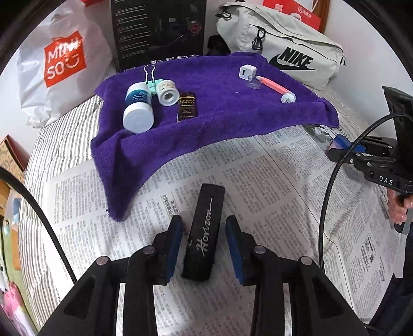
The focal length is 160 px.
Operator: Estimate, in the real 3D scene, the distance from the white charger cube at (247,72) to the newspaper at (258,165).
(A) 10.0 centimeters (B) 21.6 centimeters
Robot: B
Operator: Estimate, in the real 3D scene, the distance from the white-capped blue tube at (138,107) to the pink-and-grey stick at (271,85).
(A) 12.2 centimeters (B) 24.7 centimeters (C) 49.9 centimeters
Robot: B
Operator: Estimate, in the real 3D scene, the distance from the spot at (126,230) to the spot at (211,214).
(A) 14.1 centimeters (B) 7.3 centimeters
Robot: B
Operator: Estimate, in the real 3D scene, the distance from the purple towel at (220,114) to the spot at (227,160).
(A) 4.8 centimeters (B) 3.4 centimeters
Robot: A
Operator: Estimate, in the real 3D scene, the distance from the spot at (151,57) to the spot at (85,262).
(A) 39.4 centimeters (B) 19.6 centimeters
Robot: A
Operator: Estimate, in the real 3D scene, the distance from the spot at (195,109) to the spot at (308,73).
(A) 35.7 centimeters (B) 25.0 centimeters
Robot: A
